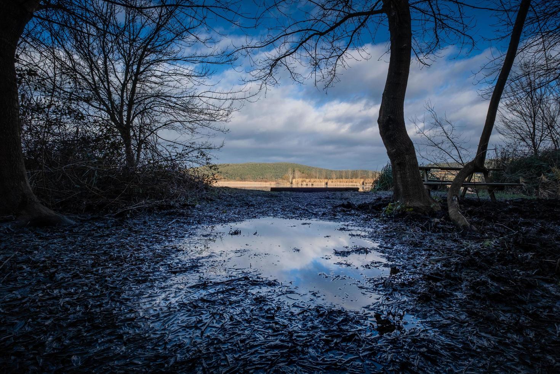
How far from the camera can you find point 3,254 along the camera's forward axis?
2.44m

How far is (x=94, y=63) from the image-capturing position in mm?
6180

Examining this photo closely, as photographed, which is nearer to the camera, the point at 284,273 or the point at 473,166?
the point at 284,273

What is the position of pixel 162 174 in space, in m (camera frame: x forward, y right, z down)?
(6.70, -2.85, -0.31)

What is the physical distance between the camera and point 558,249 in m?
2.40

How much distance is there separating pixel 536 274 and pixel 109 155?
22.6ft

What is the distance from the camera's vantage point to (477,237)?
10.3 ft

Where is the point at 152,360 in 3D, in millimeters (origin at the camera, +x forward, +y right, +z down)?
(1127, -523, 710)

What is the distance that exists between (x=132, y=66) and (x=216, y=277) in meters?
8.47

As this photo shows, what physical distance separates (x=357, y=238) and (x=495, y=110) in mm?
4517

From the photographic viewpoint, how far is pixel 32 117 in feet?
16.9

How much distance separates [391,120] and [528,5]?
3484 mm

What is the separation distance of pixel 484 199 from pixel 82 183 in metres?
9.31

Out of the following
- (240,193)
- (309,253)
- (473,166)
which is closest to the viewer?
(309,253)

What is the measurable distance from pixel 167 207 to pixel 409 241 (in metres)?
4.56

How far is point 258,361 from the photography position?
3.71ft

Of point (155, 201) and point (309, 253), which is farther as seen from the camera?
point (155, 201)

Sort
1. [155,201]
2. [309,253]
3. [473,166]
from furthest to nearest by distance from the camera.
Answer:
[155,201] > [473,166] > [309,253]

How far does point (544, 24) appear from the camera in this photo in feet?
18.8

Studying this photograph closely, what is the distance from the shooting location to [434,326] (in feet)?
4.65

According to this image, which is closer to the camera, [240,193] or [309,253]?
[309,253]

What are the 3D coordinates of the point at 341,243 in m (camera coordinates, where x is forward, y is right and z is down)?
(3.22, 0.72, 0.66)

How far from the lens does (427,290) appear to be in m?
1.84
